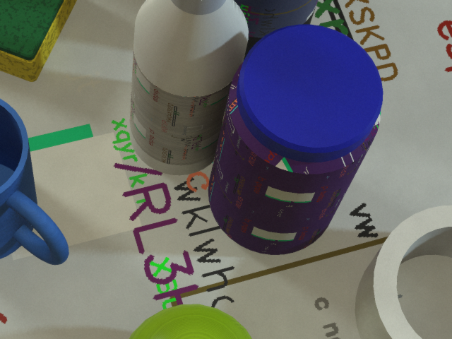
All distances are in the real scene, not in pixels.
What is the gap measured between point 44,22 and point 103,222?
12.6cm

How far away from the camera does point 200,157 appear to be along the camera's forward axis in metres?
0.647

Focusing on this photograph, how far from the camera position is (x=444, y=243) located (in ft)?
2.108

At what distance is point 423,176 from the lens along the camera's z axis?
68.1 cm

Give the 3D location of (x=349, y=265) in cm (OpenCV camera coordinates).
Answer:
(7.4, 5.8, 65.2)

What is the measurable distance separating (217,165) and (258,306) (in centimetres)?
9.1

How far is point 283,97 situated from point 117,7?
0.216m

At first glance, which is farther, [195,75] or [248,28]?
[248,28]

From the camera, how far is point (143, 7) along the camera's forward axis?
22.26 inches

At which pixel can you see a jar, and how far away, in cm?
(293, 137), 52.1 cm

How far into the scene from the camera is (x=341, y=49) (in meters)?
0.543

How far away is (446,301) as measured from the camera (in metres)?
0.650

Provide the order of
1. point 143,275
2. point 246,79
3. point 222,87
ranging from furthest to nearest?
1. point 143,275
2. point 222,87
3. point 246,79

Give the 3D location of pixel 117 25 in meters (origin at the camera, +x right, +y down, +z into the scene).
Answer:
(-0.070, -0.093, 0.703)

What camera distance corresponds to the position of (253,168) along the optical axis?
551 mm

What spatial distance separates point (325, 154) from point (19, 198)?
162mm

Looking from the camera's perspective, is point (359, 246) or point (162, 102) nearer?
point (162, 102)

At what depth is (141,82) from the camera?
1.917 ft
